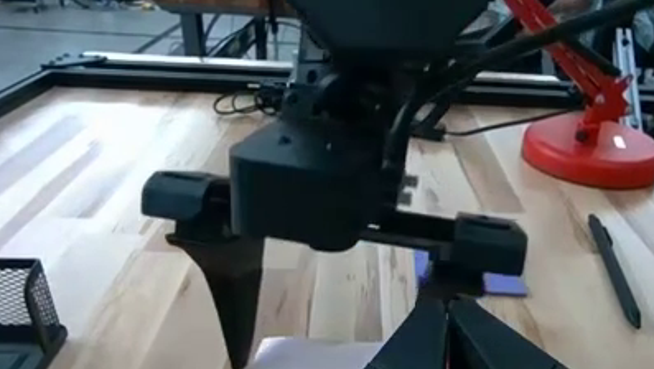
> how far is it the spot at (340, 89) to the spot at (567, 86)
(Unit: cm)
About 63.8 cm, straight-line.
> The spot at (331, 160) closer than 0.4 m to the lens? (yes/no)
yes
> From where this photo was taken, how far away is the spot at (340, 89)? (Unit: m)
It's about 0.200 m away.
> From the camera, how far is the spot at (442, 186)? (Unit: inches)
Depth: 19.6 in.
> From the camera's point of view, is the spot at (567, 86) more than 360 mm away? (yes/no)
yes
